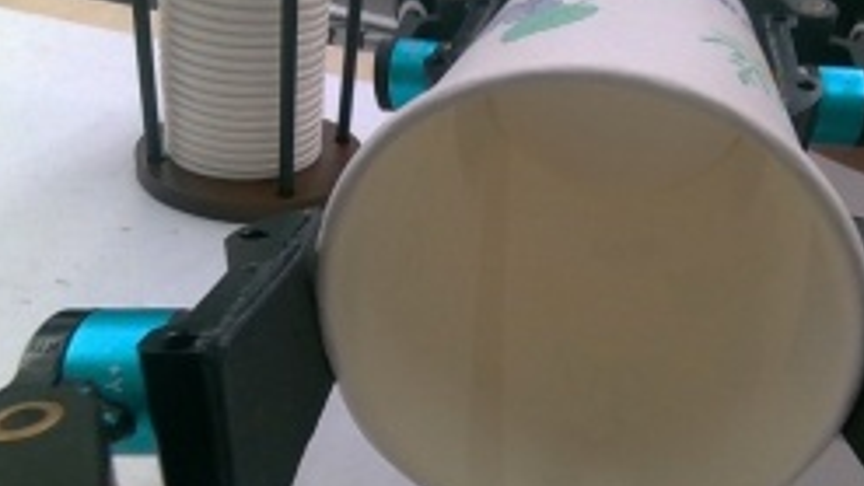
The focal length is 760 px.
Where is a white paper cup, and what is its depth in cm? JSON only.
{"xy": [599, 305], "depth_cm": 9.2}
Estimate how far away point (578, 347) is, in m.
0.094
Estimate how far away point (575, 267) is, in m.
0.091
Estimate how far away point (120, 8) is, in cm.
55.4
